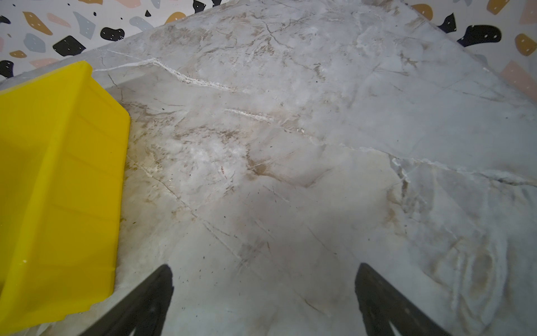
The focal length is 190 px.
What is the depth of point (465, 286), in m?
0.131
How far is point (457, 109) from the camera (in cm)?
19.2
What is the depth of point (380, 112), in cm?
20.6
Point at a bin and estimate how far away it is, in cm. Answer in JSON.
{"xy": [58, 174], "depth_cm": 15.0}
